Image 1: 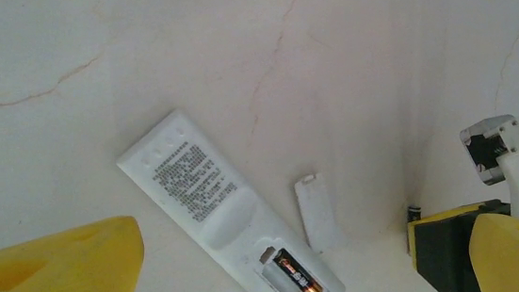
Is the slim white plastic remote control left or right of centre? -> Left
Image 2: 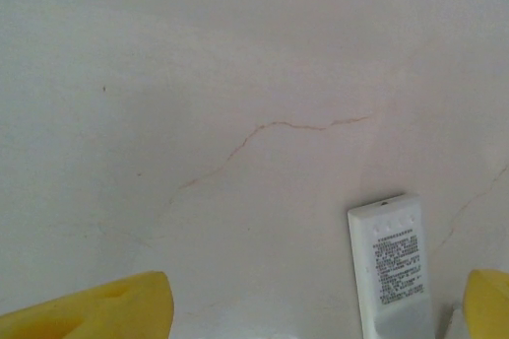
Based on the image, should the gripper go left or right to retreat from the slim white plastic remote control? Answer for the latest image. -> Left
